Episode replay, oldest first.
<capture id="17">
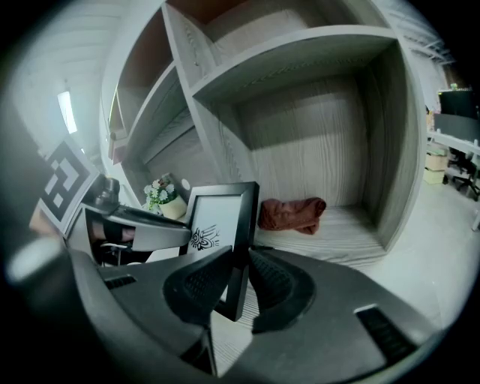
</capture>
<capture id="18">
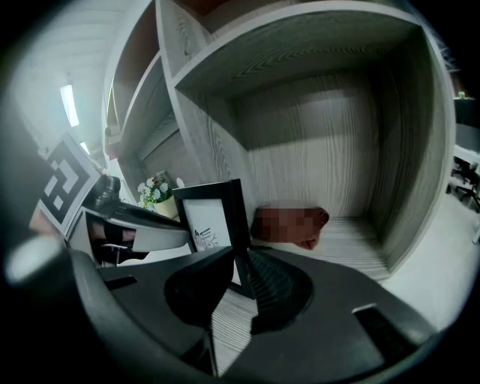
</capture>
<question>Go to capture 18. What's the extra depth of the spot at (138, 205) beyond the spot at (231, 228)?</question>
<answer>32.8 centimeters</answer>
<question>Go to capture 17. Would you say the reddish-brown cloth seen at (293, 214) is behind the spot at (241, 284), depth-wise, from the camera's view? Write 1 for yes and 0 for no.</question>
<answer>1</answer>
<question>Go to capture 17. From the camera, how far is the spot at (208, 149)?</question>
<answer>14.3 centimeters</answer>
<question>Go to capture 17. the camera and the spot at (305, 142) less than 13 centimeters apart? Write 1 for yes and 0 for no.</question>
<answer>0</answer>
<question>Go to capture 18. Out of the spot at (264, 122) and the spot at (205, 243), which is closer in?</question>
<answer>The spot at (205, 243)</answer>
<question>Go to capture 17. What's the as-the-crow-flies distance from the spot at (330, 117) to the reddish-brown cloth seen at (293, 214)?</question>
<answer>20.4 centimeters</answer>
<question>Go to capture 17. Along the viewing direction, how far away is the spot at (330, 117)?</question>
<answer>15.3 centimeters</answer>
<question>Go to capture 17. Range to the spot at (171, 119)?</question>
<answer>27.9 centimeters</answer>
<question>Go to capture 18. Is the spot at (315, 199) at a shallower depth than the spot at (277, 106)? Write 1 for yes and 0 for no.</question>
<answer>0</answer>
